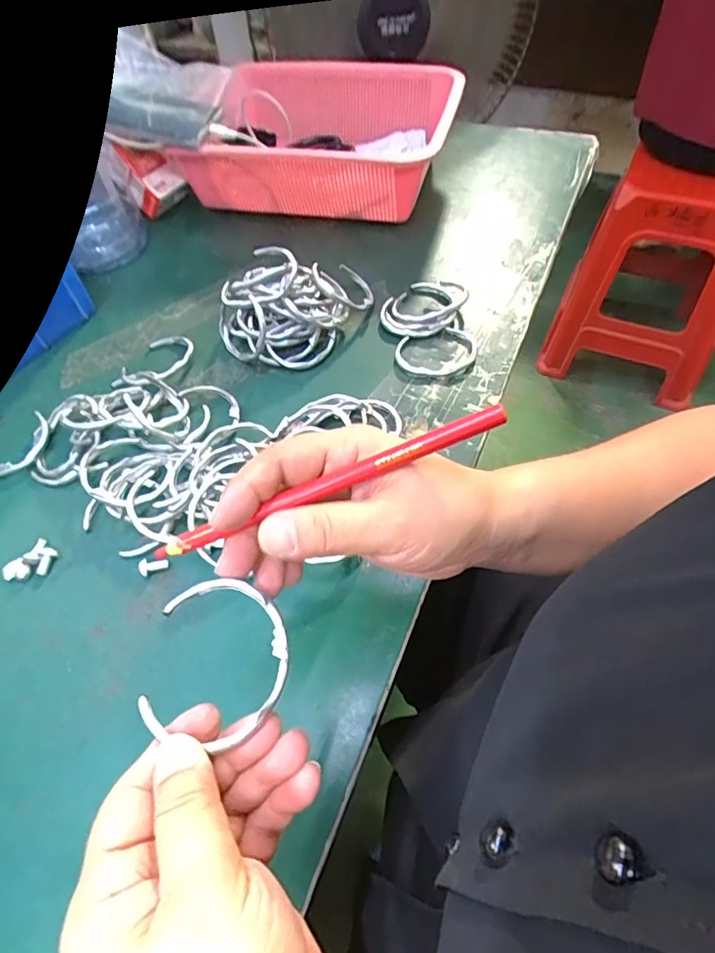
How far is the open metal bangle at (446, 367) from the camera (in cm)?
43.1
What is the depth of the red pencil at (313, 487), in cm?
22.0
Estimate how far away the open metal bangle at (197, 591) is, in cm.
21.1
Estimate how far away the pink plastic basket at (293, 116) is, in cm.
56.8
